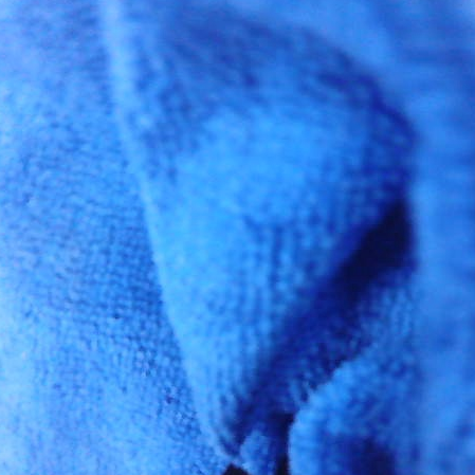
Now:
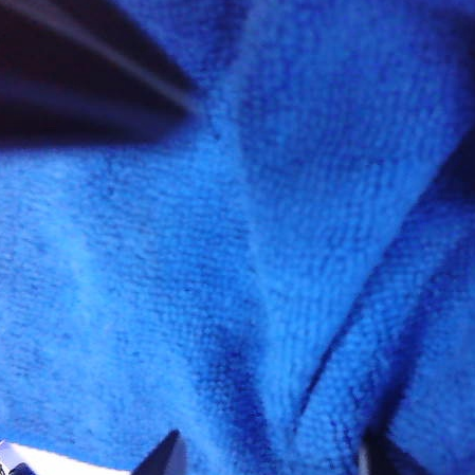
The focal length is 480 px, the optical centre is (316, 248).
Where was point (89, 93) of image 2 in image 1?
moved
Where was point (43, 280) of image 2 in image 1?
out of view
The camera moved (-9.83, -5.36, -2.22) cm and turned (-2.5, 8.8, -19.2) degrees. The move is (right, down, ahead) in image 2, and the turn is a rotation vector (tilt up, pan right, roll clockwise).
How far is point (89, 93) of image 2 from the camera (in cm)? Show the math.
Same point in image 1: it moved, so can't triangulate
Depth by eye ≈ 5.7 cm
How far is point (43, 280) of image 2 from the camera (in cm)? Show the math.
Same point in image 1: out of view, so can't triangulate
Depth by eye ≈ 12.9 cm
